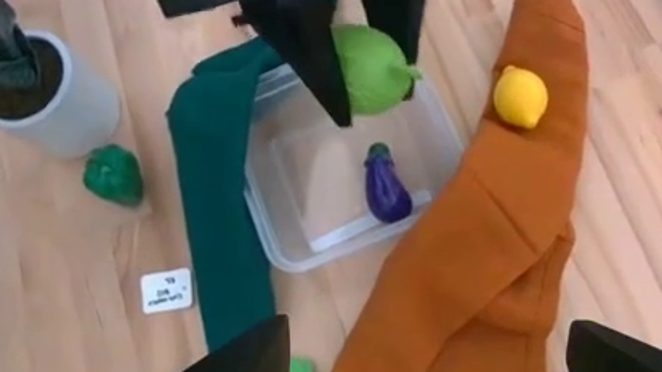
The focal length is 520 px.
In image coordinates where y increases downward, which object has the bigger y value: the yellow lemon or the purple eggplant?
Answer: The purple eggplant.
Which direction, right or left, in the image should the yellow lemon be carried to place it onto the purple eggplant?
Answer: Left.
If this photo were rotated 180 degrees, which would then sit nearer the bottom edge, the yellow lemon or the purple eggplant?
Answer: The yellow lemon.
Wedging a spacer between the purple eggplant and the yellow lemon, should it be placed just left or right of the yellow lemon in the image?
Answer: Left.
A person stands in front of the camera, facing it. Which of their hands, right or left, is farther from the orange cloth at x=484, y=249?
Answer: Right.
